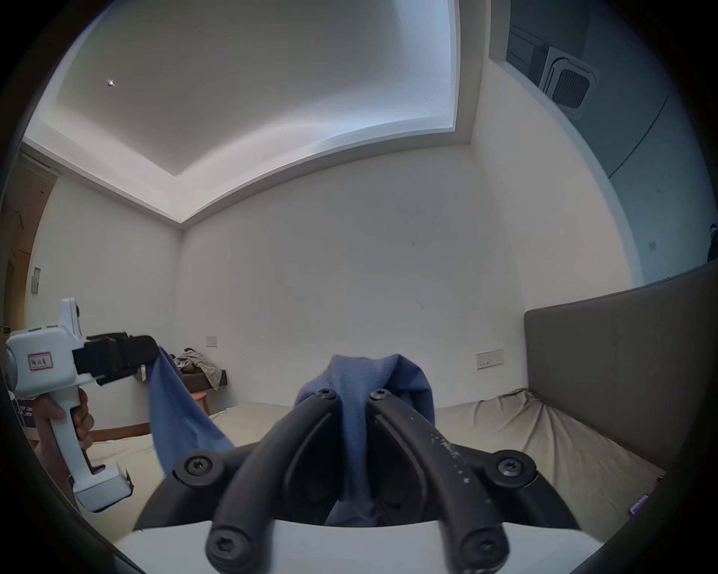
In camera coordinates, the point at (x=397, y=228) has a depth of 1.4 meters.
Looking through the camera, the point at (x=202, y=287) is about 1.8 meters away.
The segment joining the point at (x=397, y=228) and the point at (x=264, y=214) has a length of 1.2 meters.
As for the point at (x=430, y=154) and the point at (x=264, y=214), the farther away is the point at (x=264, y=214).
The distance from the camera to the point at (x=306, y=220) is 1.6 meters.
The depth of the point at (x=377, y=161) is 1.5 meters.
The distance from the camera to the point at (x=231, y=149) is 1.5 meters.
